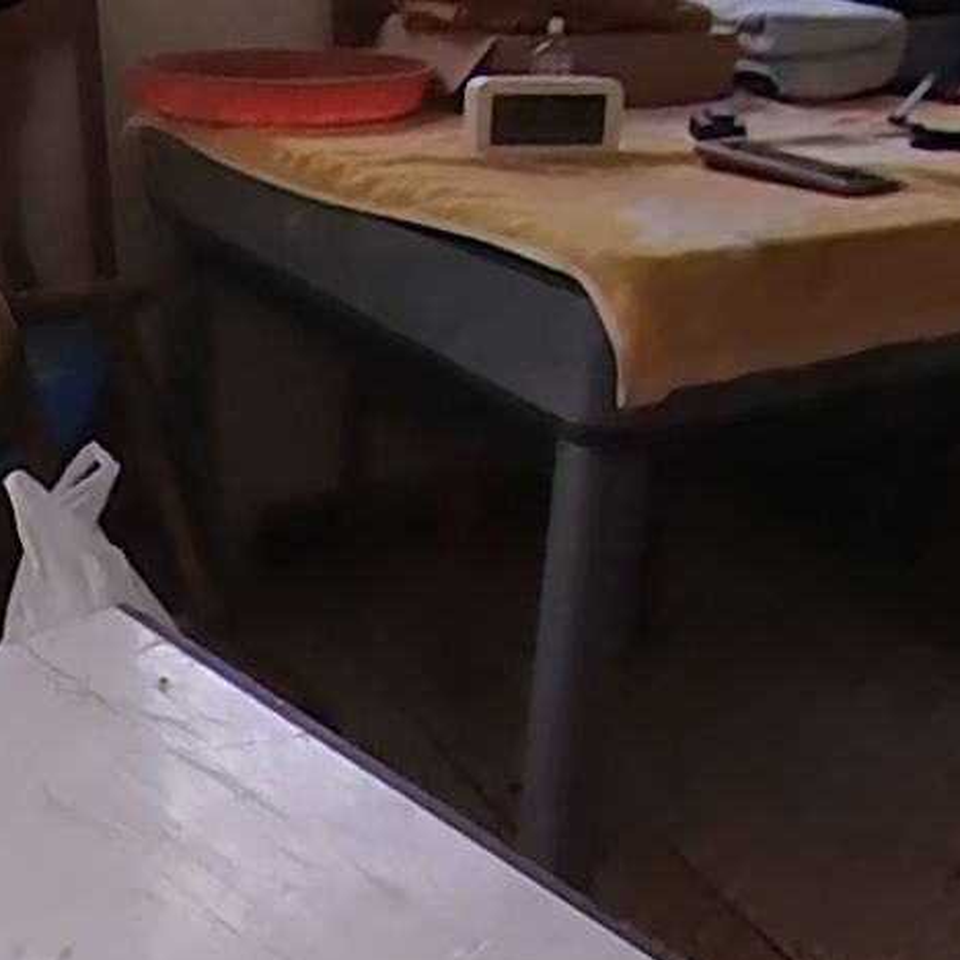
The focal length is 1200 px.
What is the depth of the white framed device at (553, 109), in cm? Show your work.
Endpoints: (463, 113), (623, 113)
Physical span ≈ 14.7 cm
Apparent span = 623 − 463 = 160 px
Depth = focal length × physical span ÷ apparent span = 1200 × 14.7 ÷ 160 = 110.2 cm
